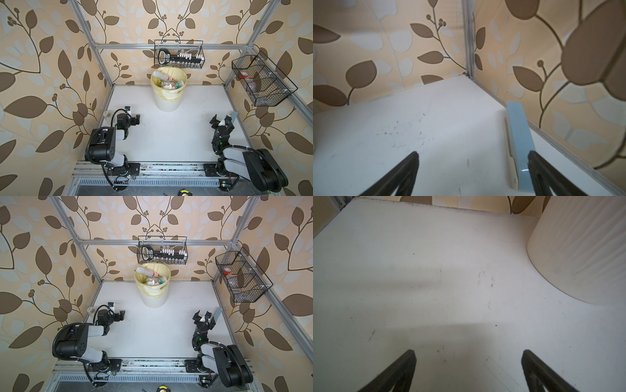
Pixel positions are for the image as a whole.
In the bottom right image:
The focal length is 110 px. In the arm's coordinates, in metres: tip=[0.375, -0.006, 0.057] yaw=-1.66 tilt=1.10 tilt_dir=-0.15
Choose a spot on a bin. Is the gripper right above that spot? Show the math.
Bin: at (584, 247)
Where the gripper would land: (463, 363)
Gap right in the picture: about 0.163 m
Gap up in the picture: about 0.128 m
Picture right, in the arm's axes = (cos(yaw), sin(yaw)) = (cos(-1.66), sin(-1.66)) = (-0.089, -0.996)
Picture up, in the arm's axes = (-sin(yaw), cos(yaw)) = (0.996, -0.089)
Move = gap right * picture right + gap up * picture up = 0.163 * (-0.089, -0.996) + 0.128 * (0.996, -0.089) = (0.113, -0.174) m
Target = tip + move = (0.375, -0.006) + (0.113, -0.174) = (0.488, -0.180) m
Distance to move = sqrt(0.113^2 + (-0.174)^2) = 0.207 m
Lined up (within 0.02 m)? 0.207 >= 0.02, so no
